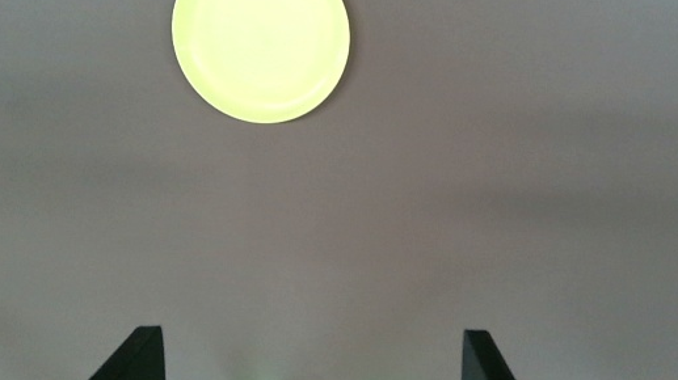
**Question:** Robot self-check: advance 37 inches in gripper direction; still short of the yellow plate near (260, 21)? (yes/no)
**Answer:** no

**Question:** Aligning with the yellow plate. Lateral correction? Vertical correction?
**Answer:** 3.3 inches to the left, then 6.3 inches up

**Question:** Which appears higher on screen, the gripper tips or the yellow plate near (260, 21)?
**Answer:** the yellow plate near (260, 21)

